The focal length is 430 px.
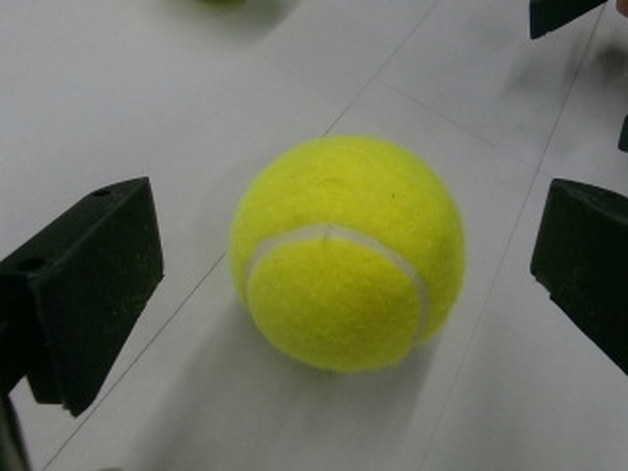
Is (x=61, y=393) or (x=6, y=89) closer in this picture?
(x=61, y=393)

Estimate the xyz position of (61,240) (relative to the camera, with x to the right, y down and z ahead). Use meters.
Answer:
(-0.041, 0.001, 0.069)

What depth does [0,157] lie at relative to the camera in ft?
0.515

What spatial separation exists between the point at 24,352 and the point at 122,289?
20 mm

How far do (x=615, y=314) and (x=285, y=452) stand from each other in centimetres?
9.4

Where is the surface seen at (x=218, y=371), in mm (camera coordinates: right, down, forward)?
(-30, 43, 133)

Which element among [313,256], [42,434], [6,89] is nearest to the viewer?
[313,256]

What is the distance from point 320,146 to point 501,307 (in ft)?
0.331

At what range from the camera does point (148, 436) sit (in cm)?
12.1

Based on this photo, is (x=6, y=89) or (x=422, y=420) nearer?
(x=422, y=420)

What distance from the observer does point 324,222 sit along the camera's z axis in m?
0.095

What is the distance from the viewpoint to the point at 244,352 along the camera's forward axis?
0.449ft

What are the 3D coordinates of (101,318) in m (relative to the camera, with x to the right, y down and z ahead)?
(-0.037, 0.014, 0.074)

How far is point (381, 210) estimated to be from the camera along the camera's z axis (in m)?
0.096

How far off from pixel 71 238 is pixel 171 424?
7.6 centimetres

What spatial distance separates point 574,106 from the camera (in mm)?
231

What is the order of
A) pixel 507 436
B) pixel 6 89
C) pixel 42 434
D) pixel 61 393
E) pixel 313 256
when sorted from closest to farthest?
pixel 61 393
pixel 313 256
pixel 42 434
pixel 507 436
pixel 6 89

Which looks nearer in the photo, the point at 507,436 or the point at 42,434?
the point at 42,434

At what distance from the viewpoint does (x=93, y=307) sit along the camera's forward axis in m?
0.072

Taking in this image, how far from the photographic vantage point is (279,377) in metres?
0.135

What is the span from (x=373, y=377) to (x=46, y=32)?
0.673 ft

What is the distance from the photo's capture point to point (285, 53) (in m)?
0.211

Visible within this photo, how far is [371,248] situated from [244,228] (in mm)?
34
